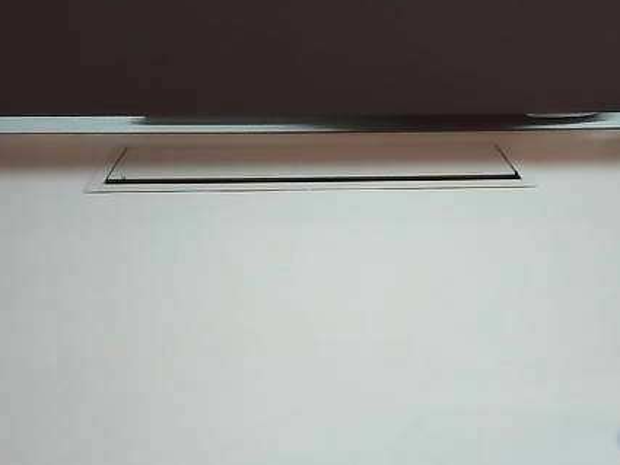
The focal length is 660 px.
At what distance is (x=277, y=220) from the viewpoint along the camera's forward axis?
1.745ft

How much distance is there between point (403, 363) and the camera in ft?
1.202

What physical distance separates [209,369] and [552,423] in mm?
183

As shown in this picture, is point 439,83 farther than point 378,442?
Yes

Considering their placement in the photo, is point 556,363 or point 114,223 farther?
point 114,223

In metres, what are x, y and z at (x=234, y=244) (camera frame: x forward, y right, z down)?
(0.498, -0.056, 0.009)

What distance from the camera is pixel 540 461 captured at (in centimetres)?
29.9

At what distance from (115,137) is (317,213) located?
0.282 metres

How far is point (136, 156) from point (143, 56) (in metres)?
0.099

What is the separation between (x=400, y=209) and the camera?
547mm

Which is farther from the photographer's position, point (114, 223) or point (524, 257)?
point (114, 223)

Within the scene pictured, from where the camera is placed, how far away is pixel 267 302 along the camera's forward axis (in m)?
0.426

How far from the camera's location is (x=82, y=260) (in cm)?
48.2

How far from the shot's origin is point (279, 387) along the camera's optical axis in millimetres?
352

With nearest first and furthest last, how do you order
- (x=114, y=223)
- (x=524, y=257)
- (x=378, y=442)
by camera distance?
(x=378, y=442) → (x=524, y=257) → (x=114, y=223)

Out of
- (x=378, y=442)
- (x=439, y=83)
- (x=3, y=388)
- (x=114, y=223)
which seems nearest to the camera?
(x=378, y=442)

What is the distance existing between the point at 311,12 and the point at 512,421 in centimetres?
45.6

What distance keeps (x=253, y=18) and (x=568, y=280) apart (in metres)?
0.390

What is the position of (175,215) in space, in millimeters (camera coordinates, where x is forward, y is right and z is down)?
(544, -108, -14)

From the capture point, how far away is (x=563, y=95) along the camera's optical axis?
68.7 cm

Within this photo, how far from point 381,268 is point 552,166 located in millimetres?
256

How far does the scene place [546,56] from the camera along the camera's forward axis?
2.183 feet

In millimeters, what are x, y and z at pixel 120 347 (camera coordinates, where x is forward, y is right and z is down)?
(387, -109, 67)
